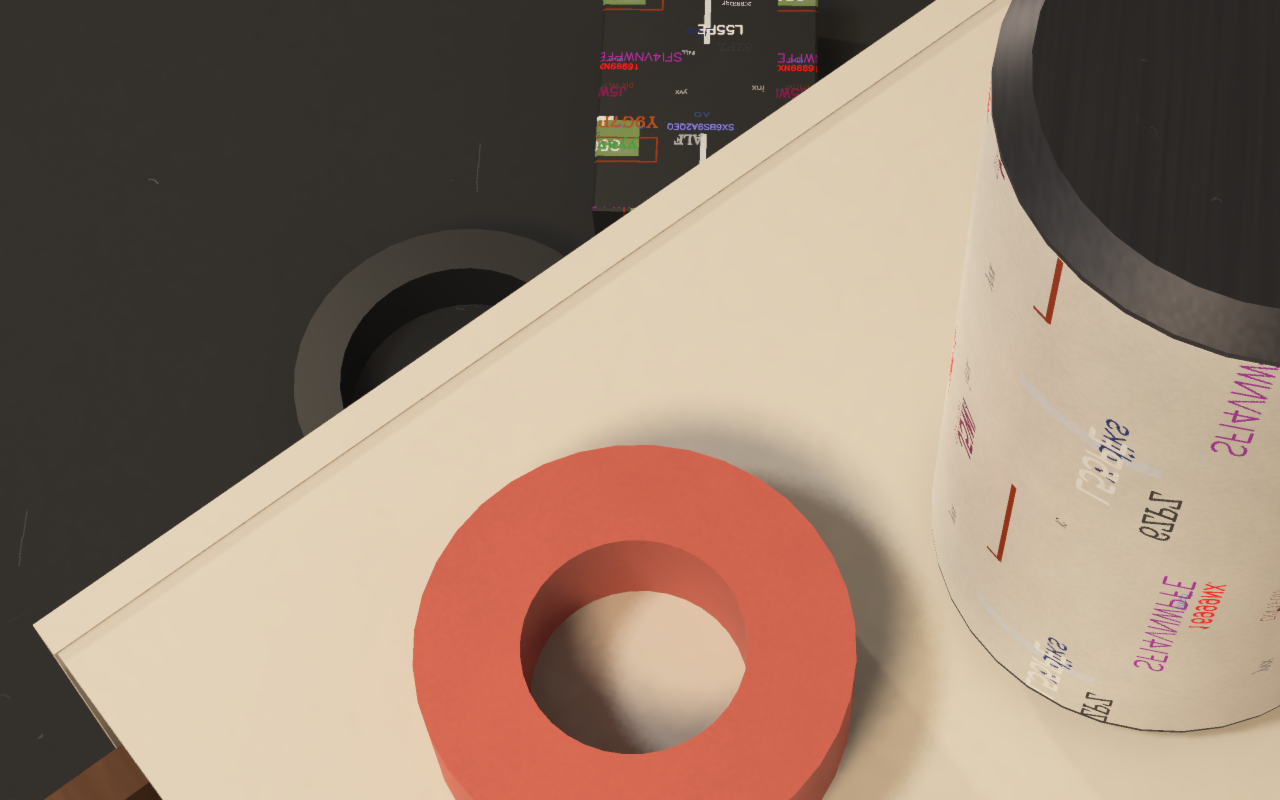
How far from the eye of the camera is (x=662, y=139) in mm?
845

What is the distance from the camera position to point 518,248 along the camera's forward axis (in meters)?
0.83

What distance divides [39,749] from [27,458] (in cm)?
9.9

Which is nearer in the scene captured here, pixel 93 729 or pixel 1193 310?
pixel 1193 310

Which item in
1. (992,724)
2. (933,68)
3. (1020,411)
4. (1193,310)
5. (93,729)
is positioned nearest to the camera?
(1193,310)

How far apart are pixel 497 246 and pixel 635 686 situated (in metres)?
0.46

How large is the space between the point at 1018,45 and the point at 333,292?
56.1 cm

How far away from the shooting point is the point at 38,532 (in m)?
0.82

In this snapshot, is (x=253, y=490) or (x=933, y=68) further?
(x=933, y=68)

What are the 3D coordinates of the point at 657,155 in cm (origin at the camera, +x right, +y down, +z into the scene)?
(0.6, -7.9, 84.2)

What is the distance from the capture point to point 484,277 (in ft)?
2.75

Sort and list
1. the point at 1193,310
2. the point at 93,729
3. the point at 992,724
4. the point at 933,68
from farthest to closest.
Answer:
1. the point at 93,729
2. the point at 933,68
3. the point at 992,724
4. the point at 1193,310

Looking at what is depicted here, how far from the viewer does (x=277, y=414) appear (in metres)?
0.84

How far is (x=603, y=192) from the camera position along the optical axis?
32.93 inches

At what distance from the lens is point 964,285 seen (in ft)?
1.07

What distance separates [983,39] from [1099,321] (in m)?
0.16

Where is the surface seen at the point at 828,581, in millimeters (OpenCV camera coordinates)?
(27, 26, 368)

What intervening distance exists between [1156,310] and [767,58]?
59.3cm

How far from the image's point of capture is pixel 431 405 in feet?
1.33

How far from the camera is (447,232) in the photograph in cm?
83.8

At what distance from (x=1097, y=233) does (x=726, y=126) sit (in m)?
0.58

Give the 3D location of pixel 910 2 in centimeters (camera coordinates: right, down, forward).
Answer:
(9.3, -13.7, 90.0)

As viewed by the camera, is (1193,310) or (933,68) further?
(933,68)
